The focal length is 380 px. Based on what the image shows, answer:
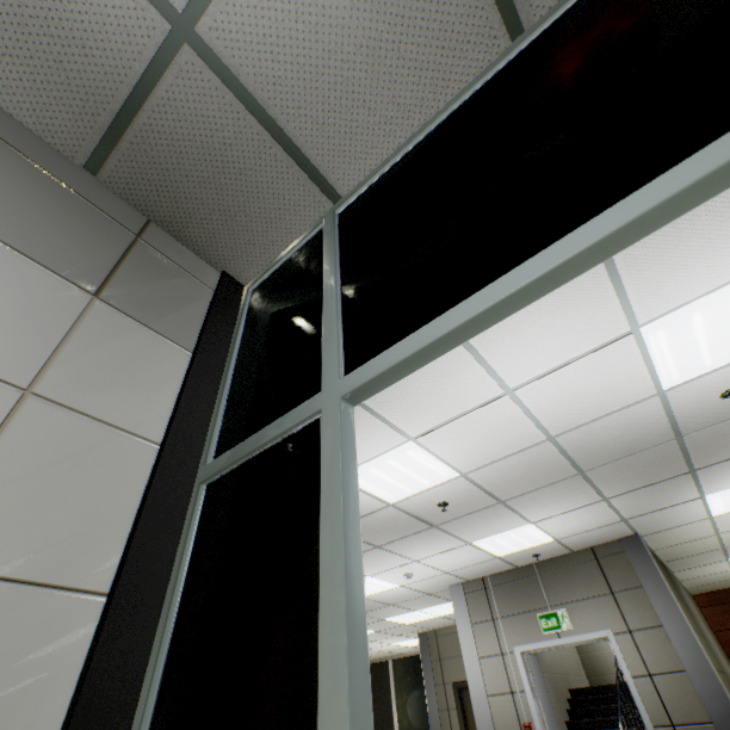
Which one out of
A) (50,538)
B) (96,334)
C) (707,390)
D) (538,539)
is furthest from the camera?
(538,539)

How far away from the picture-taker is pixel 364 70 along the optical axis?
5.33 ft

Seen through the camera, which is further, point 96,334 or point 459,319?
point 96,334

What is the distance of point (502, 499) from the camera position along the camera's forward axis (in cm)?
475

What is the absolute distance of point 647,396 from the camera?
11.2 ft

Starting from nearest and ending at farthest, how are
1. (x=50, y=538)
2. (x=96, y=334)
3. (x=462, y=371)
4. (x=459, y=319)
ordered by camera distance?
(x=459, y=319)
(x=50, y=538)
(x=96, y=334)
(x=462, y=371)

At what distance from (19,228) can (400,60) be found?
5.35 ft

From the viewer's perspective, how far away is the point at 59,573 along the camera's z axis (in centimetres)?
102

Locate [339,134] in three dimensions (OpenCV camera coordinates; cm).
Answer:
(-12, -107, 179)

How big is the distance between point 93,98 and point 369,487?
384 centimetres

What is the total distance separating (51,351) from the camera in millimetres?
1291

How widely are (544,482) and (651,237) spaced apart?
3.11 metres

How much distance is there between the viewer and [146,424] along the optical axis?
142 centimetres

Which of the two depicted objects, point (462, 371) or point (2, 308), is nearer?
point (2, 308)

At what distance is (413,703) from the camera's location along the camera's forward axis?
12.5 m

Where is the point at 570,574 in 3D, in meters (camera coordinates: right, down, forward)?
(3.40, 3.47, 6.27)

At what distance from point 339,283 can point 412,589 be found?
7677mm

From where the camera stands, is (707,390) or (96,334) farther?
(707,390)

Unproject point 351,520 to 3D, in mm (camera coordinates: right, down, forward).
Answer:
(-32, 361, 878)

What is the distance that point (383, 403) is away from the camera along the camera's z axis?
323 centimetres

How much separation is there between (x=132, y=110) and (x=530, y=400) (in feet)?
10.8

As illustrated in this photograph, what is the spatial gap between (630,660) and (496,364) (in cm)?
548

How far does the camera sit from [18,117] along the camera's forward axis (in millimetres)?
1654
